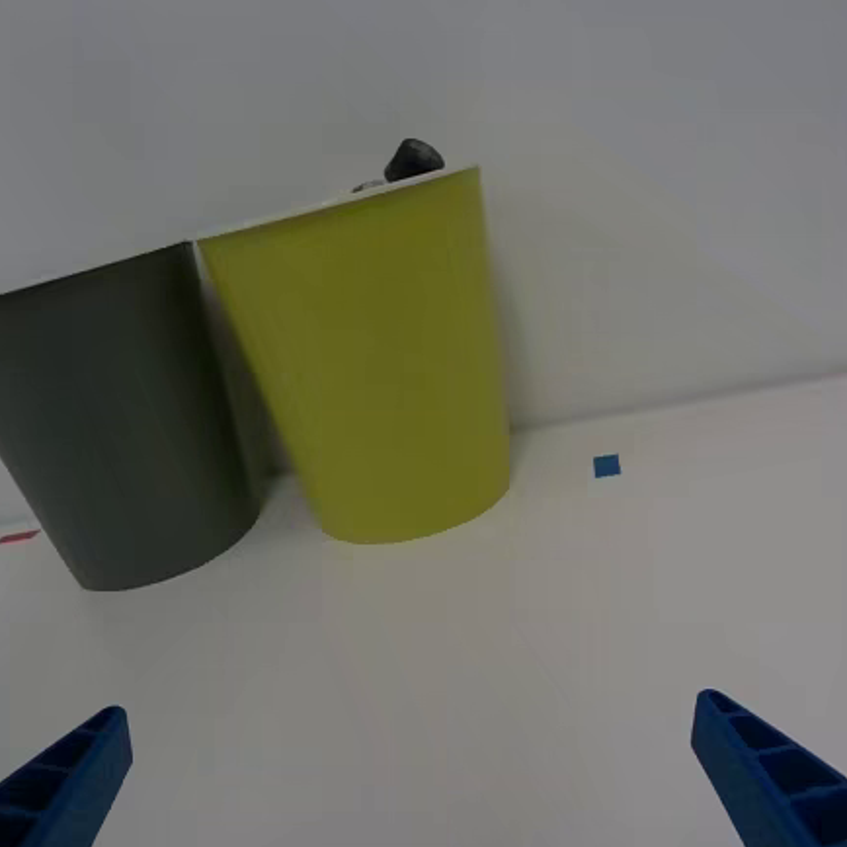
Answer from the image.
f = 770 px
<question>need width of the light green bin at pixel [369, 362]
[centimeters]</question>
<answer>around 17.2 cm</answer>
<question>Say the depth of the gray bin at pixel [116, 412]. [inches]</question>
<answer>around 20.4 in</answer>
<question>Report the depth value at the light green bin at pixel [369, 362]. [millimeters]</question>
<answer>around 484 mm</answer>
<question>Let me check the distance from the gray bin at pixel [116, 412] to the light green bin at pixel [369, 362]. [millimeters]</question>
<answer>around 179 mm</answer>
